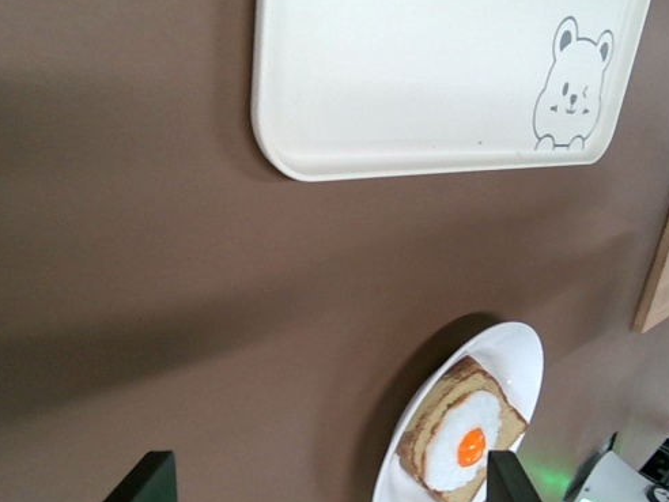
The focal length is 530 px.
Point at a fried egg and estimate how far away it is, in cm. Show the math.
Location: (465, 434)
Opposite edges: (438, 490), (488, 391)
Span in the image = √((488 - 438)² + (490 - 391)²) = 111 px
Real span ≈ 9.1 cm
Distance from the camera = focal length · real span / span in the image = 530 · 9.1 / 111 = 43.5 cm
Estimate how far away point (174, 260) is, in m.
0.23
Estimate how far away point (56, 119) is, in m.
0.18
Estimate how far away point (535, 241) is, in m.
0.48
